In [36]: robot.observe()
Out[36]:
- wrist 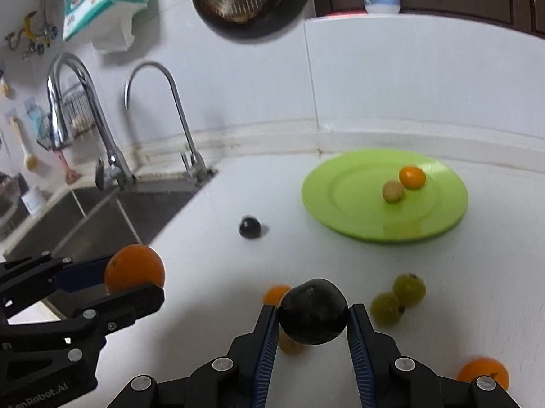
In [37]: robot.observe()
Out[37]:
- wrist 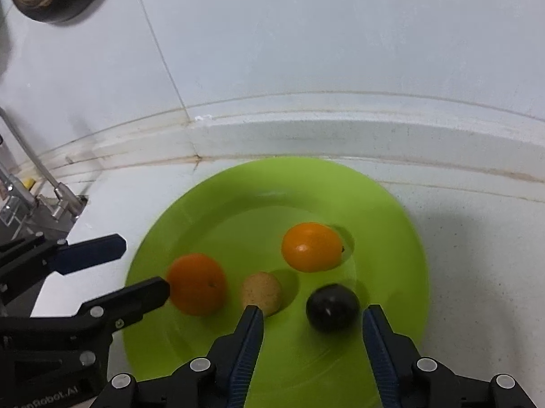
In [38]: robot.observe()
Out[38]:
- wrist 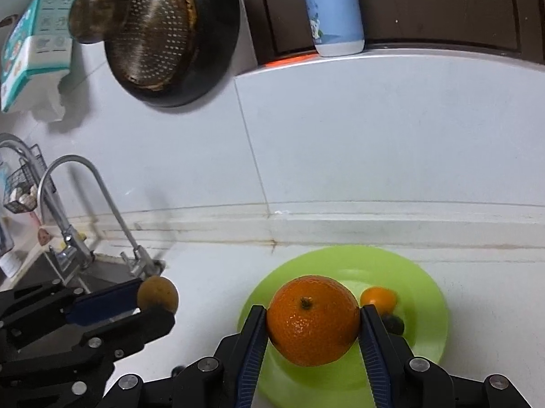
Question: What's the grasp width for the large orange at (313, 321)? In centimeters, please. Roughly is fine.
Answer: 4

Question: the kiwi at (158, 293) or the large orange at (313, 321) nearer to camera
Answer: large orange

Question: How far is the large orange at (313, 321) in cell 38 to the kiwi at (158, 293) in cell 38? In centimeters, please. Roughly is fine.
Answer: 9

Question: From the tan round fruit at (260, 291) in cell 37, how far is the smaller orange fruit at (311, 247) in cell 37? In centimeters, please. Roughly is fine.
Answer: 4

